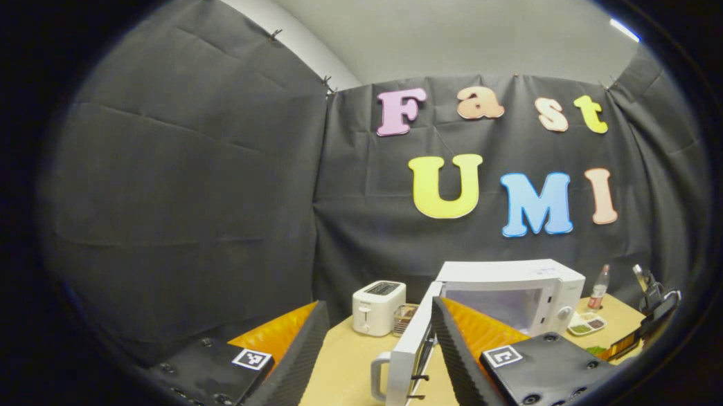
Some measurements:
(1) Depth reading at point (437, 355)?
Solution: 0.477 m
(2) Which is the more distant of point (411, 343) and point (467, 124)?
Solution: Point (467, 124)
(3) Camera distance of point (264, 92)?
Solution: 0.896 m
(4) How far is point (357, 59) from where the picture was taken?
Solution: 2.296 m
(5) Distance of point (341, 288) from the lens?
Solution: 1.069 m
